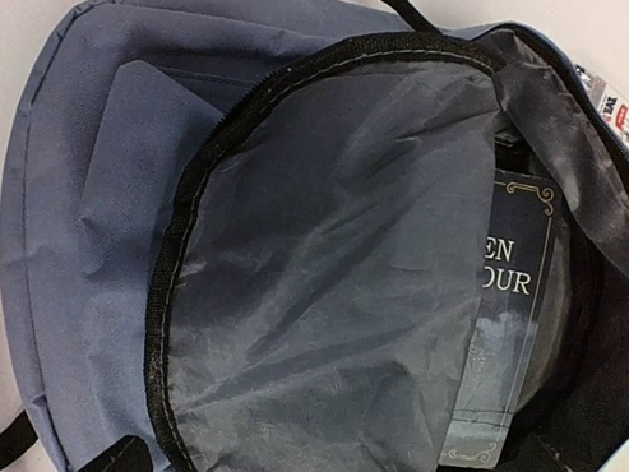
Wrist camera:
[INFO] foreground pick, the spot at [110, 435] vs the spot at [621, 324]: the spot at [110, 435]
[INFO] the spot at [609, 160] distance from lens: 21 cm
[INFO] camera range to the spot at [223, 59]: 19 cm
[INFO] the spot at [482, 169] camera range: 19 cm
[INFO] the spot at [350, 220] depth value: 17 cm
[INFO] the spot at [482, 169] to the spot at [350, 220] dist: 7 cm
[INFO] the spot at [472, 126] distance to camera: 18 cm
